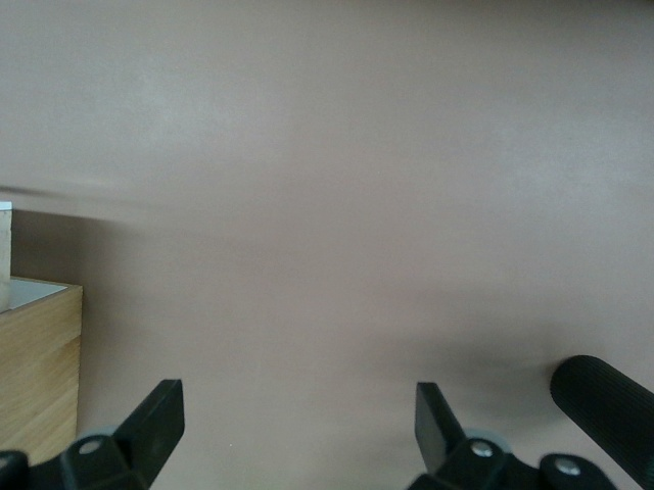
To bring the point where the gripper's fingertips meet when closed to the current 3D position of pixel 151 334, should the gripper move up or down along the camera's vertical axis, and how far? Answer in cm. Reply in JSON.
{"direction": "down", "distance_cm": 6.9}

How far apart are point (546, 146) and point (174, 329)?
0.583m

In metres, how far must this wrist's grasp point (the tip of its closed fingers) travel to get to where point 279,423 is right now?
0.490

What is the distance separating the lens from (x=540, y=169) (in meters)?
0.540

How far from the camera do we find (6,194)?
539 mm

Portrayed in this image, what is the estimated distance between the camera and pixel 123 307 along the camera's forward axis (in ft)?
1.864

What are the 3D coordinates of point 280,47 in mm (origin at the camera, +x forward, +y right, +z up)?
(512, -64, 259)

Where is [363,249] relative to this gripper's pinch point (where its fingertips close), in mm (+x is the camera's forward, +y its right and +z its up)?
(393, 58, 56)

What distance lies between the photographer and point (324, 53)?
513 millimetres

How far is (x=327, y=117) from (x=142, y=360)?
442 millimetres

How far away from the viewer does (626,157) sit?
0.538 metres

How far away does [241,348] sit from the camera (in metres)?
0.581

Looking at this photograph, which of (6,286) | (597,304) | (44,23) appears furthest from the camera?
(597,304)

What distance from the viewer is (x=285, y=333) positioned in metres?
0.577

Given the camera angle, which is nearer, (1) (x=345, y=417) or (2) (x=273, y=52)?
(2) (x=273, y=52)

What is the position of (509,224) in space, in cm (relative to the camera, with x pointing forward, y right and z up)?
(55.2, 25.2, 3.2)

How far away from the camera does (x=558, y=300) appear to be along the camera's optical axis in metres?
0.572

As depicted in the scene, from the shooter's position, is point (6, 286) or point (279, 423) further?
point (279, 423)

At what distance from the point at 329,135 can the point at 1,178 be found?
45.2cm

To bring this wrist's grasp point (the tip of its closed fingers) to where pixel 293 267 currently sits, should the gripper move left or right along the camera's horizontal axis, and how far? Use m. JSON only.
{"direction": "left", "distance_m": 0.040}

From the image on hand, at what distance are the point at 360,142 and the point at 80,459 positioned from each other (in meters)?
0.486

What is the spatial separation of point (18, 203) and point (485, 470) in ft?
2.154

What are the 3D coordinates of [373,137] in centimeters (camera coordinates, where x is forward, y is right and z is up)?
(53.1, 5.9, 14.7)

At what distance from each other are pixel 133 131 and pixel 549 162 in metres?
0.566

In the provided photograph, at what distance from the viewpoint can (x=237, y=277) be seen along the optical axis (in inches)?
22.13

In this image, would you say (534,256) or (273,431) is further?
(273,431)

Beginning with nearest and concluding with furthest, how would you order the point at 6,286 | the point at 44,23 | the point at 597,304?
the point at 6,286, the point at 44,23, the point at 597,304
